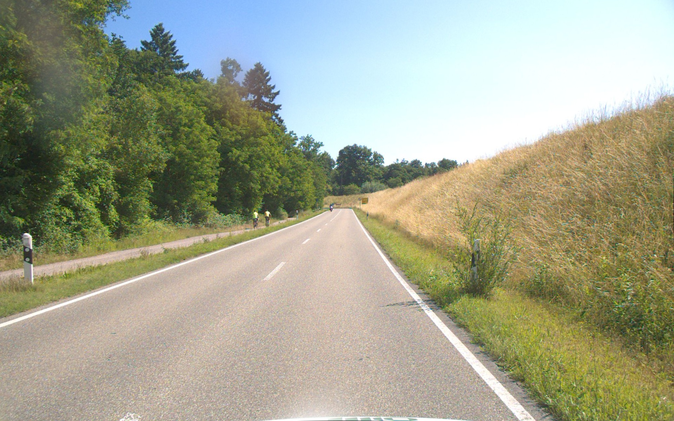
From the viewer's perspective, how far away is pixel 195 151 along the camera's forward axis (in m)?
42.5

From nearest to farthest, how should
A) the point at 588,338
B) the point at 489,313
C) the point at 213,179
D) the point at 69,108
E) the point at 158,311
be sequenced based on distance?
the point at 588,338
the point at 489,313
the point at 158,311
the point at 69,108
the point at 213,179

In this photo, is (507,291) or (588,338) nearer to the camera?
(588,338)

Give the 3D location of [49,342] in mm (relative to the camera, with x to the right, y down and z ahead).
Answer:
(-3302, 1455, 6390)

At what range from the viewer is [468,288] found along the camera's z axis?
367 inches

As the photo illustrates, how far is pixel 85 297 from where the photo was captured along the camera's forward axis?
959cm

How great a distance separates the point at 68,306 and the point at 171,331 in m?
2.61

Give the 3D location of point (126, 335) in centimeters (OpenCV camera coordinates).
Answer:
(-250, 143, 658)

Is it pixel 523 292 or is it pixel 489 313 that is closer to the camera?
pixel 489 313

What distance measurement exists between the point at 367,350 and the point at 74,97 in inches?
608

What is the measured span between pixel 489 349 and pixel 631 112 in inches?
608

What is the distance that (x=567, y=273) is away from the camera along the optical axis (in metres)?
8.95

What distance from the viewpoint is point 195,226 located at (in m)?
43.0

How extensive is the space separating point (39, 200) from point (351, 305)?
53.0 ft

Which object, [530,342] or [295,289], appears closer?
[530,342]

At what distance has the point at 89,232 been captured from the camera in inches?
926

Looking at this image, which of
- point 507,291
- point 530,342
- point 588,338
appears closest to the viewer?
point 530,342

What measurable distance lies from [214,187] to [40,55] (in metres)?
30.8

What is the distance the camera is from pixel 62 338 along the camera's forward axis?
6569mm

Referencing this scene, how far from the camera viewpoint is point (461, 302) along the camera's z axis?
8.42 m

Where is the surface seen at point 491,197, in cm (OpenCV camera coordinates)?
(569, -34, 2163)

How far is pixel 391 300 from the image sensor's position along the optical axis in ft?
30.8

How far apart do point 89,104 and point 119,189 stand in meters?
10.2
